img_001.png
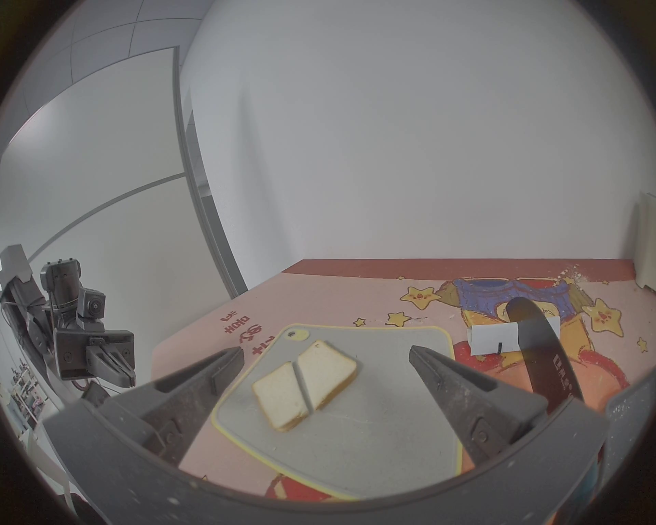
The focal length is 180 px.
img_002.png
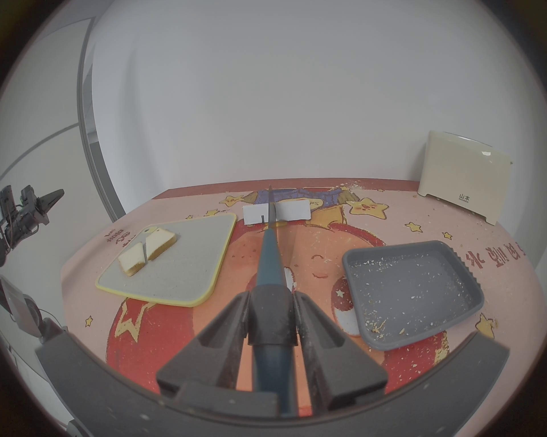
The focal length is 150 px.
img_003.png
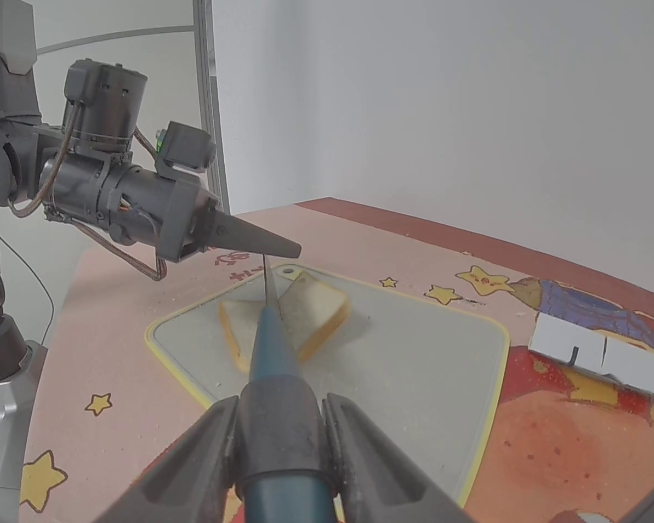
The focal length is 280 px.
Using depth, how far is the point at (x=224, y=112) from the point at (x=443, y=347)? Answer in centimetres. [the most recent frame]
137.4 cm
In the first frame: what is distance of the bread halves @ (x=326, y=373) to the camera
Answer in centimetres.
17.9 cm
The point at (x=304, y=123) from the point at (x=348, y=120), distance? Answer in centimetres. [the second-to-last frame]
12.5 cm
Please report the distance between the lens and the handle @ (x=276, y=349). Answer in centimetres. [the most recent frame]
9.7 cm
